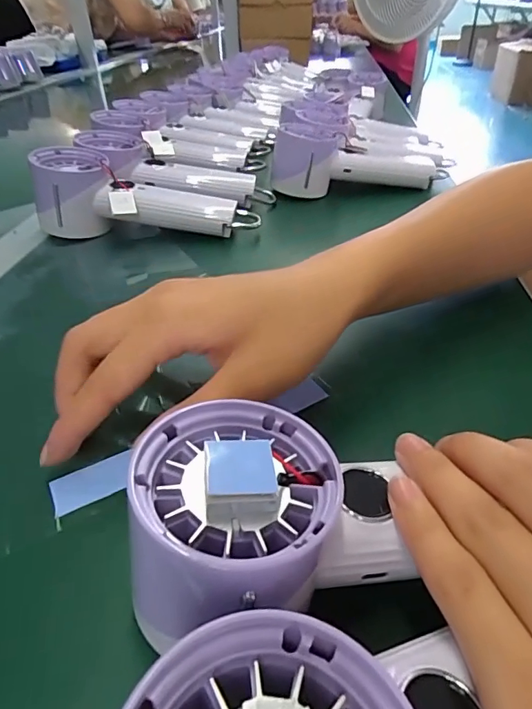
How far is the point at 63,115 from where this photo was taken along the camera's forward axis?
123.9cm

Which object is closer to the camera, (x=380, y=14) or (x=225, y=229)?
(x=225, y=229)

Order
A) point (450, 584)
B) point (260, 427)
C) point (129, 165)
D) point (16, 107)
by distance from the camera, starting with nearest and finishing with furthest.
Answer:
point (450, 584)
point (260, 427)
point (129, 165)
point (16, 107)

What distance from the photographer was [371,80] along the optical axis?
2.441 feet

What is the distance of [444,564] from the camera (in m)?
0.131

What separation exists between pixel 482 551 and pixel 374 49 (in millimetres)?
2139

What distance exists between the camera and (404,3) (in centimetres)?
121.3

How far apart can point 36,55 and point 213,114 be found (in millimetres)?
935

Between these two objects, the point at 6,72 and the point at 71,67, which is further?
the point at 71,67

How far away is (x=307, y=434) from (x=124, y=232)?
34.6 centimetres

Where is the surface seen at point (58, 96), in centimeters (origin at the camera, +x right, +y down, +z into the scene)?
(-54.6, -67.8, 123.2)

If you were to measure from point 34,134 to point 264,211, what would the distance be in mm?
964

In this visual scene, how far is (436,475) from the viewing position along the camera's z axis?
15.4cm

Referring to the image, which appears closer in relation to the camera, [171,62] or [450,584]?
[450,584]

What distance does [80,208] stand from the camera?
1.303 feet

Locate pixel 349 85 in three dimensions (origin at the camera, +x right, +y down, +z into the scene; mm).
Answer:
(134, -435, 751)

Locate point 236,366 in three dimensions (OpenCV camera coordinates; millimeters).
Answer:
(-12, 5, 193)

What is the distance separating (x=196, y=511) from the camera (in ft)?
0.446

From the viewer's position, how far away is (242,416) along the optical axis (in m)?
0.166

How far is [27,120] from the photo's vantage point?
43.85 inches

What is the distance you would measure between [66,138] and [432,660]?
1410mm

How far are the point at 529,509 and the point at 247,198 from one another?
0.393 meters

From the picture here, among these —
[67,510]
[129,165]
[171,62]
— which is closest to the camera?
[67,510]
